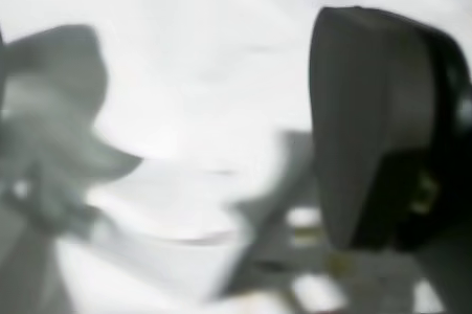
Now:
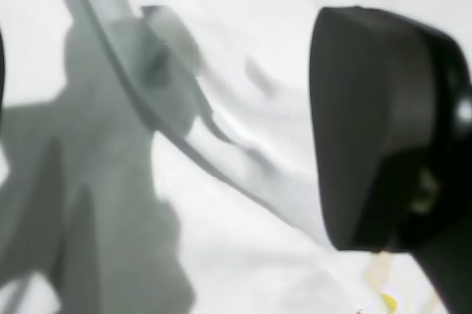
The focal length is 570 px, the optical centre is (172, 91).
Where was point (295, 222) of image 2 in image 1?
[152, 280]
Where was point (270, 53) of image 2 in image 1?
[120, 117]
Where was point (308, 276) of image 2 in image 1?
out of view
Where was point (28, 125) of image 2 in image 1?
out of view
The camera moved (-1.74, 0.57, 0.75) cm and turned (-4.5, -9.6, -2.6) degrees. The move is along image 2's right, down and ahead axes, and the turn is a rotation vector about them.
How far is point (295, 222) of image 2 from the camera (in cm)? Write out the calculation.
Match in image 1: (152, 280)
Lens distortion: small
Without the rotation = (152, 280) rotated by (4.5, 9.6, 2.6) degrees = (240, 234)
Shift in x = 240 - 295 = -55 px
Pixels from centre = 240 - 172 = 68 px
Depth = (focal length * move right - pixels from centre * move ahead) / shift = (570 * (-1.74) - 68 * 0.75) / (-55) = (-991.8 - 51) / (-55) = -1042.8 / (-55) = 19.0 cm
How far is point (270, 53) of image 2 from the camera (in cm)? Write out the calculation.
Match in image 1: (120, 117)
Lens distortion: small
Without the rotation = (120, 117) rotated by (4.5, 9.6, 2.6) degrees = (216, 72)
Shift in x = 216 - 270 = -54 px
Pixels from centre = 216 - 172 = 44 px
Depth = (focal length * move right - pixels from centre * move ahead) / shift = (570 * (-1.74) - 44 * 0.75) / (-54) = (-991.8 - 33) / (-54) = -1024.8 / (-54) = 19.0 cm
